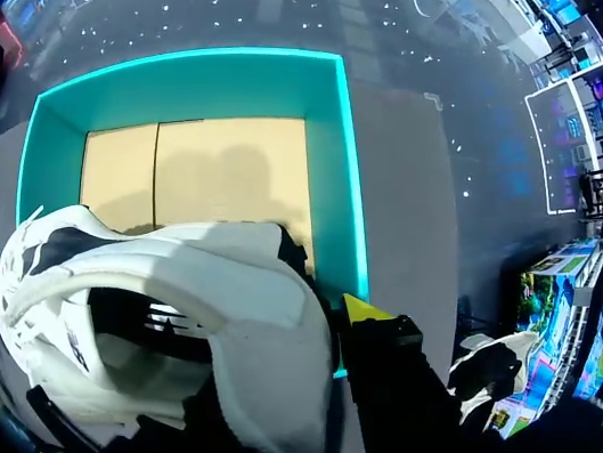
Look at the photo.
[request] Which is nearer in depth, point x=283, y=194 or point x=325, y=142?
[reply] point x=325, y=142
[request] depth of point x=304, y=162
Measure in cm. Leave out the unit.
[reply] 32.0
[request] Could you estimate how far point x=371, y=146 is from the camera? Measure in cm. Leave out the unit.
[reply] 34.9
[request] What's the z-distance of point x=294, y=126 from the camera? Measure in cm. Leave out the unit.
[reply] 31.8
